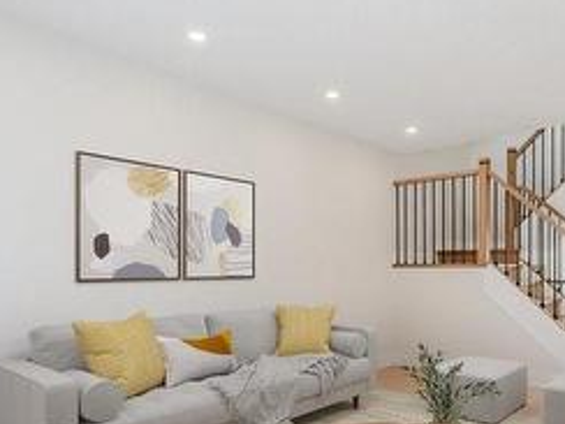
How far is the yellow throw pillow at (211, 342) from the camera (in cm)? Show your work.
Edges: (184, 341), (232, 341)
Actual size ≈ 33.8 cm
Apparent size = 232 − 184 = 48 px
Focal length ≈ 480 px
Distance = focal length × actual size / apparent size = 480 × 33.8 / 48 = 338.0 cm
